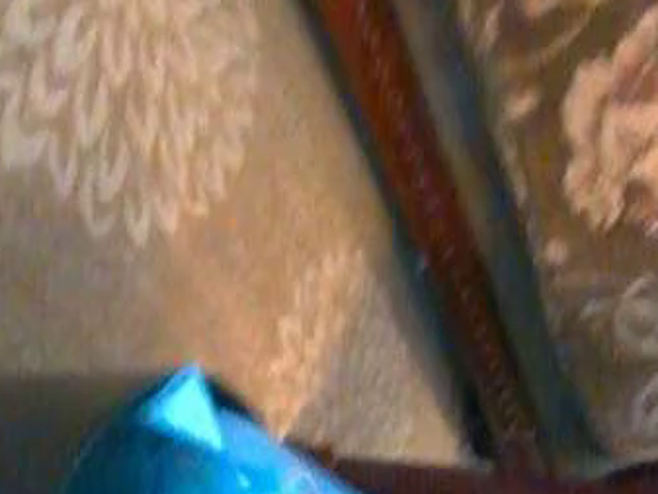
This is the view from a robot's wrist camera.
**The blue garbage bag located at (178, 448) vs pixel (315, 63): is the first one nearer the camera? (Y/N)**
Y

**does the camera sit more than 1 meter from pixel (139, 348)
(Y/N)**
N

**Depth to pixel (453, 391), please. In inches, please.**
52.7 inches, roughly.

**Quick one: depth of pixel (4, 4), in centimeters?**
51.5 centimeters, roughly.

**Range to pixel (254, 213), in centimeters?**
It's 79.3 centimeters away.

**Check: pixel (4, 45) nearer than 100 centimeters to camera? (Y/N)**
Y

